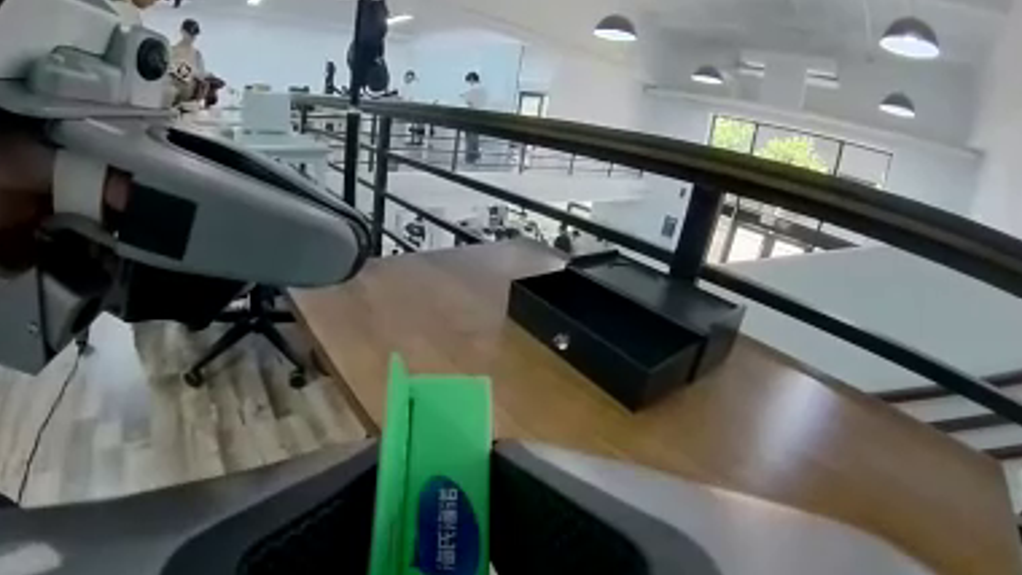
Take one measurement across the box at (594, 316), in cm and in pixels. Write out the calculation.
True size ≈ 28.3 cm
Edge pixels: (518, 282), (709, 368)
Size in the image = √((709 - 518)² + (368 - 282)²) = 209 px
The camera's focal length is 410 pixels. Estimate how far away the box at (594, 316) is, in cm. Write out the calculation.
Depth = focal length · true size / size in the image = 410 · 28.3 / 209 = 55.5 cm
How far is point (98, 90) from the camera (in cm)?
10.9
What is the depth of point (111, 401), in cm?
113.4
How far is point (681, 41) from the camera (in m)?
5.395
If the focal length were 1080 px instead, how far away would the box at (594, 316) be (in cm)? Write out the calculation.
Depth = focal length · true size / size in the image = 1080 · 28.3 / 209 = 146.2 cm
